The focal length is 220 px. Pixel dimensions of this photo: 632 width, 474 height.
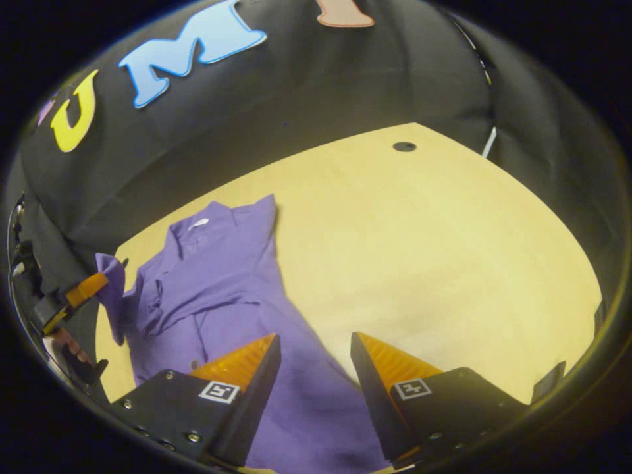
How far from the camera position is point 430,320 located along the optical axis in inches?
7.34

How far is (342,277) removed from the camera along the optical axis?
258mm

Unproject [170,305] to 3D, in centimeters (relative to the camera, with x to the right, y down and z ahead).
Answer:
(-23.3, 12.2, 26.1)

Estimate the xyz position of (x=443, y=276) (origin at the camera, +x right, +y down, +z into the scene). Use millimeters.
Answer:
(152, 52, 214)

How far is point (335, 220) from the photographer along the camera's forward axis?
327 mm

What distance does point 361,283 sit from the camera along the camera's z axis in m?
0.245

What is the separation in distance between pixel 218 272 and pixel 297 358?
18.9 cm

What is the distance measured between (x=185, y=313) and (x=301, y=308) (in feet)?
0.612

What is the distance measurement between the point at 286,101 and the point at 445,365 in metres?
0.605

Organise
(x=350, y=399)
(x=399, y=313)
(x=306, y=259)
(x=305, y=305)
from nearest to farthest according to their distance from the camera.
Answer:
(x=350, y=399), (x=399, y=313), (x=305, y=305), (x=306, y=259)

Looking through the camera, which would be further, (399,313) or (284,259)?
(284,259)

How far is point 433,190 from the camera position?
12.09 inches

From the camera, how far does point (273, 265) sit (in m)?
0.285

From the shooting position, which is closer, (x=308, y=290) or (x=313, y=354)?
(x=313, y=354)

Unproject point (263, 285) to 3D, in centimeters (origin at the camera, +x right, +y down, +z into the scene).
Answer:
(-6.7, 7.0, 25.8)

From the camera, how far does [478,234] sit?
9.02 inches

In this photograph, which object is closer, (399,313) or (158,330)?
(399,313)

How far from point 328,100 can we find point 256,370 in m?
0.574

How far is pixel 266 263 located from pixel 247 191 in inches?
10.44

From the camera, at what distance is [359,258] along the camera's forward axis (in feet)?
0.883

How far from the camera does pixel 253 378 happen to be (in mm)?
79

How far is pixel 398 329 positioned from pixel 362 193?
0.826 ft

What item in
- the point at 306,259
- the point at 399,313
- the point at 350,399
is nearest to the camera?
the point at 350,399
